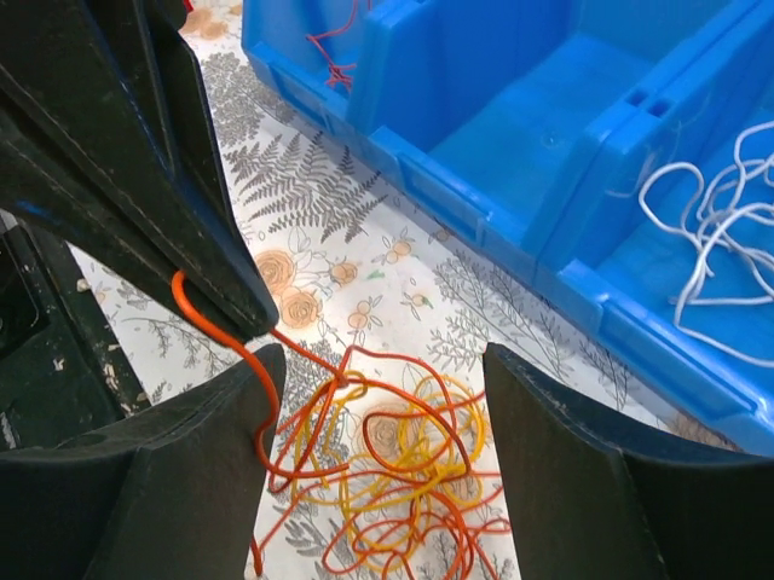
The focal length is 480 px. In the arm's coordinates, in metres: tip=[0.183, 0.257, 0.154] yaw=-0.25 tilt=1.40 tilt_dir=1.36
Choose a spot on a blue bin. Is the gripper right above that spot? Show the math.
Blue bin: at (602, 283)
Where the gripper would land: (431, 450)
Offset right in the image ≈ 0.094 m
Offset up in the image ≈ 0.065 m
Image right, in the arm's axes = (cos(yaw), sin(yaw)) = (cos(-0.25), sin(-0.25)) = (0.969, -0.247)
Image up, in the arm's axes = (-sin(yaw), cos(yaw)) = (0.247, 0.969)
Move = offset right * image right + offset up * image up = 0.094 * (0.969, -0.247) + 0.065 * (0.247, 0.969) = (0.107, 0.040) m
New position = tip + move = (0.183, 0.257) + (0.107, 0.040) = (0.290, 0.297) m
Length of the move = sqrt(0.107^2 + 0.040^2) = 0.114 m
Lined up (within 0.02 m)? 0.114 >= 0.02, so no
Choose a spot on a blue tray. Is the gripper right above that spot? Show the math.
Blue tray: at (487, 108)
Where the gripper would land: (431, 450)
Offset right in the image ≈ 0.056 m
Offset up in the image ≈ 0.258 m
Image right, in the arm's axes = (cos(yaw), sin(yaw)) = (cos(-0.25), sin(-0.25)) = (0.969, -0.247)
Image up, in the arm's axes = (-sin(yaw), cos(yaw)) = (0.247, 0.969)
Move = offset right * image right + offset up * image up = 0.056 * (0.969, -0.247) + 0.258 * (0.247, 0.969) = (0.118, 0.236) m
New position = tip + move = (0.183, 0.257) + (0.118, 0.236) = (0.301, 0.493) m
Length of the move = sqrt(0.118^2 + 0.236^2) = 0.264 m
Lined up (within 0.02 m)? 0.264 >= 0.02, so no
